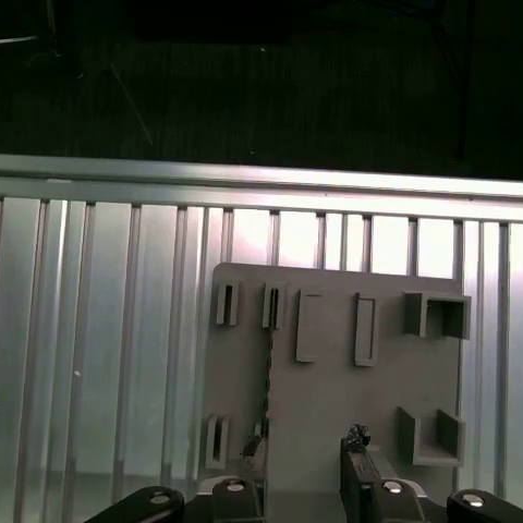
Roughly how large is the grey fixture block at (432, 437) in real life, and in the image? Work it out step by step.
Real size ≈ 4.9 cm
Endpoints: (398, 436), (463, 439)
Size in pixels = √((463 − 398)² + (439 − 436)²) = 65 px
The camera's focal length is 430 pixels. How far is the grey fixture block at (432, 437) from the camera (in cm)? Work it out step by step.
Distance = focal length × real size / size in pixels = 430 × 4.9 / 65 = 32.4 cm
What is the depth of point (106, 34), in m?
1.231
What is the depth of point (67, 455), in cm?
35.5
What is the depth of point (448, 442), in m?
0.330
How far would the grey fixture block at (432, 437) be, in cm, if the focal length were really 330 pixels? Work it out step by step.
Distance = focal length × real size / size in pixels = 330 × 4.9 / 65 = 24.9 cm
